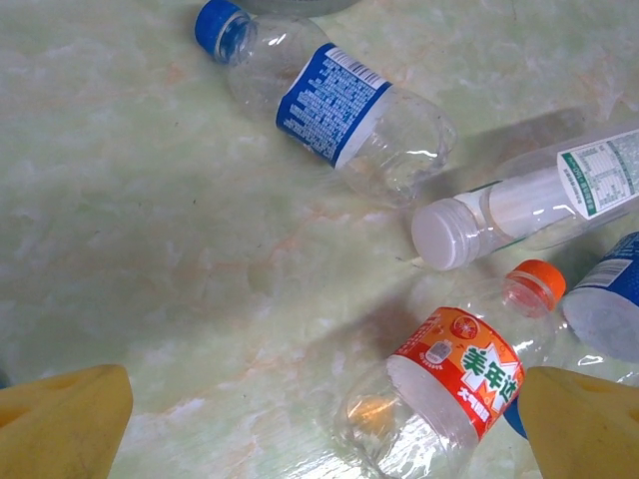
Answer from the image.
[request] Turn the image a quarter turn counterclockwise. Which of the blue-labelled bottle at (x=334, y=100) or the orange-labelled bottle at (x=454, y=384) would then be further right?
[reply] the orange-labelled bottle
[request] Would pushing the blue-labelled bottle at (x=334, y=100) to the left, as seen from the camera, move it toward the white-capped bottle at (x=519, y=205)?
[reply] no
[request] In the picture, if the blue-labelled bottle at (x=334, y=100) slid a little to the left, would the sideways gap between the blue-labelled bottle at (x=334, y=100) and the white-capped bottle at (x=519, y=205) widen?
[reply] yes
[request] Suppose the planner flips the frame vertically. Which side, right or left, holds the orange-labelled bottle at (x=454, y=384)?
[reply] right
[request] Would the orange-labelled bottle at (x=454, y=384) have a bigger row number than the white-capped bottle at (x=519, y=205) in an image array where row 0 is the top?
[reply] yes
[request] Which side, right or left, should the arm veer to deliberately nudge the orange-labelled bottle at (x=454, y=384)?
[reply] right
